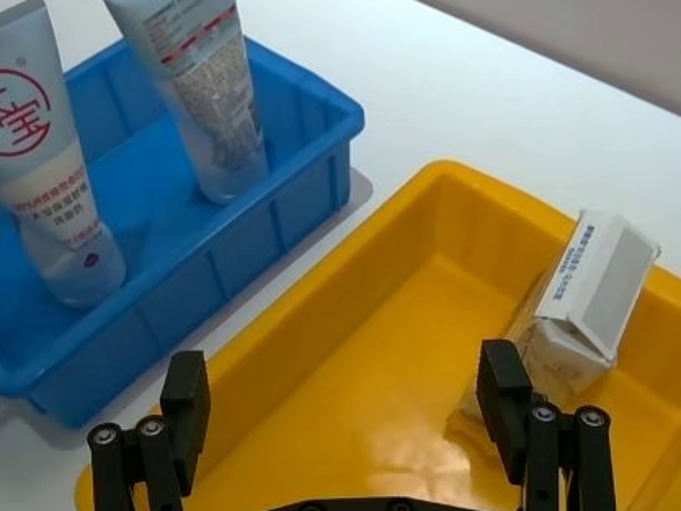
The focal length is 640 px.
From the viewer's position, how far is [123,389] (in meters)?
0.343

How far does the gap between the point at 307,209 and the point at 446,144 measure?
0.394 feet

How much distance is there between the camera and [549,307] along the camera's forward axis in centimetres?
23.8

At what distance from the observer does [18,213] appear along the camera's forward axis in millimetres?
304

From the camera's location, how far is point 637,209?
0.403 meters

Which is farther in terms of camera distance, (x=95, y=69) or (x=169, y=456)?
(x=95, y=69)

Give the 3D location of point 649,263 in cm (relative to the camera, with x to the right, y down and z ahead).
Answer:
(12.0, 0.3, 25.3)

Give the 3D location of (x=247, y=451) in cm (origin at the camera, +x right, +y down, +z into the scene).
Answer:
(-4.7, 9.9, 32.0)

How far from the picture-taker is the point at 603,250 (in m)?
0.247

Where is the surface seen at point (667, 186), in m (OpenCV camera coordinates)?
(0.206, -0.043, 0.411)

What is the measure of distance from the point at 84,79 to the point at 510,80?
296mm

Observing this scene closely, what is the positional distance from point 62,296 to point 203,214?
0.328 feet

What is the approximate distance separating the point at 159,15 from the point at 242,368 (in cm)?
16.6

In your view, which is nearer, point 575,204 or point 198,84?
point 198,84

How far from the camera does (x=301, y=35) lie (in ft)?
1.704

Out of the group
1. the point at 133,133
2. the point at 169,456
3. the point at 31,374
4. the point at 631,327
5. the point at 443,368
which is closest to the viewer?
the point at 169,456

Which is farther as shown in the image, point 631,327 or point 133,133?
point 133,133

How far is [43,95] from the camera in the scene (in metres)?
0.280

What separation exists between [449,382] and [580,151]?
0.195 meters

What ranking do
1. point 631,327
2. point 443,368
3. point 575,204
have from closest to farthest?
1. point 631,327
2. point 443,368
3. point 575,204

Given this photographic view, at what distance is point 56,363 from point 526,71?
379 millimetres

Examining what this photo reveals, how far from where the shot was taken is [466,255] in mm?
360

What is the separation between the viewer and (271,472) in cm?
31.4
